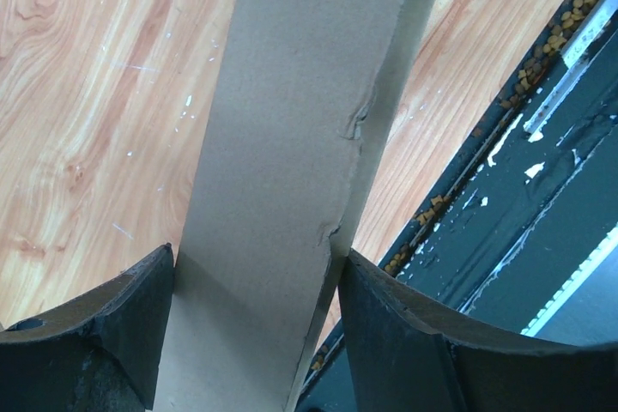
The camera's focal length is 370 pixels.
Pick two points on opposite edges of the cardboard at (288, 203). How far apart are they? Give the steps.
Physical span ≈ 5.8 cm
Edge pixels: (194, 182), (357, 220)
Span in the image = √((357 - 194)² + (220 - 182)²) = 167 px
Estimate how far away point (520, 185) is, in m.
0.300
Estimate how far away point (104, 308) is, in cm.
8.4
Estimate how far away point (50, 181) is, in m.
0.337
